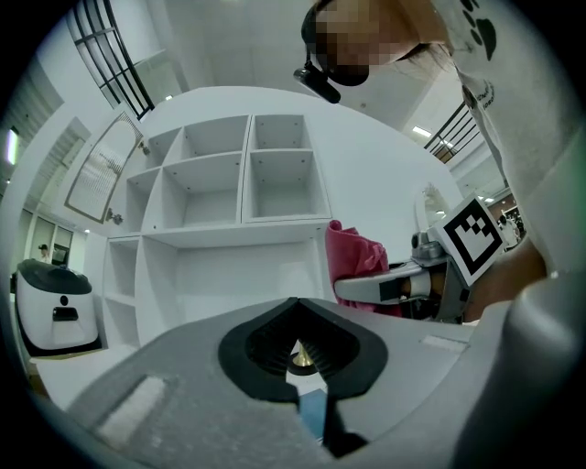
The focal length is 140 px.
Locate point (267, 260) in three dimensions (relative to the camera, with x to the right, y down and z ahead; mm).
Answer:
(-118, 127, 606)

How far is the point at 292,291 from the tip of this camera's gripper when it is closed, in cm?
30.9

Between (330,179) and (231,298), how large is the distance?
2.702ft

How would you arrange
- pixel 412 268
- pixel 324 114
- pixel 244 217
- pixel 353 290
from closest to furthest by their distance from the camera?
pixel 412 268 → pixel 353 290 → pixel 244 217 → pixel 324 114

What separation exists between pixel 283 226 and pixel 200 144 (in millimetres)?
803

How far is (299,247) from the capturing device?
634 millimetres

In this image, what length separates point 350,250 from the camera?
15.6cm

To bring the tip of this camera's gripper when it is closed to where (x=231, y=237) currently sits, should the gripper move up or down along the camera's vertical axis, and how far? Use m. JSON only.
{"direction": "up", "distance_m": 0.034}

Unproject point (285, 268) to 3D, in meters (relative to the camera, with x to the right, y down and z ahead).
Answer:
(-0.028, 0.117, 0.432)

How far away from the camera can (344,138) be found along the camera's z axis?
936mm

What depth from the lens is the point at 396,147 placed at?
3.207 ft

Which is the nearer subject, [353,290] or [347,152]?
[353,290]

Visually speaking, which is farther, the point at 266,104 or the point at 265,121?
the point at 266,104

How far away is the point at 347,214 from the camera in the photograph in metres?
0.718

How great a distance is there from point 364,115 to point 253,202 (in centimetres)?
158.0

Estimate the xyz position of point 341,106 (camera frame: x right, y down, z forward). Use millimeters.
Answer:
(508, -1362, 1145)

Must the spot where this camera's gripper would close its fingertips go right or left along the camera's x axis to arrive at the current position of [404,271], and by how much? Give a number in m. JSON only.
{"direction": "right", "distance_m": 0.098}

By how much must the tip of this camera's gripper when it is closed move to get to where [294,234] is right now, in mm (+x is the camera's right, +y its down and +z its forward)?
(-7, -47, 395)

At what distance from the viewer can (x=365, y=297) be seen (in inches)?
5.13

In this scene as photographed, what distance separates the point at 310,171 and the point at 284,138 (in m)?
0.364

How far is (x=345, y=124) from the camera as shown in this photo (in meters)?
1.017

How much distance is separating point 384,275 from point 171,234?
576mm

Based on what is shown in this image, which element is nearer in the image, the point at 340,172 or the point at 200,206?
the point at 200,206

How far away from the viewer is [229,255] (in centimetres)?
59.7

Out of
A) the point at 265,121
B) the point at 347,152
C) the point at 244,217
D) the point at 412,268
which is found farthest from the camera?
the point at 347,152

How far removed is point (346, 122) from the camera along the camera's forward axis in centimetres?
102.9

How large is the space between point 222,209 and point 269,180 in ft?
0.940
